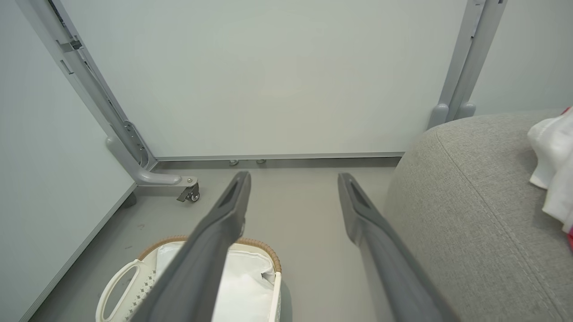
[request] Determine whether the basket located at (262, 245) or the seat located at (469, 201) is closer to the camera.
[reply] the seat
[request] Find the distance between the basket located at (262, 245) and the seat located at (469, 201). Give it in cm. A rough figure will do. Don't use digits.
[reply] thirty-two centimetres
[request] Which one's nearer, the spot at pixel (109, 247) or the spot at pixel (100, 25)?
[reply] the spot at pixel (100, 25)
[request] Guess how far the spot at pixel (258, 134) is from the lens. Give it in cm. A rough figure will do. Don't use digits.
[reply] seventy centimetres
[request] What's the range from the camera to the spot at pixel (345, 103) in cm? A rough figure will do. Don't use digits.
[reply] sixty centimetres
[request] Which one is farther, camera-wise: the spot at pixel (206, 139) or the spot at pixel (308, 82)?
[reply] the spot at pixel (206, 139)
[request] What's the as-the-crow-flies distance from the spot at pixel (308, 82) to the spot at pixel (258, 134) in cm? A rough figure will do. Don't use digits.
[reply] twenty-three centimetres
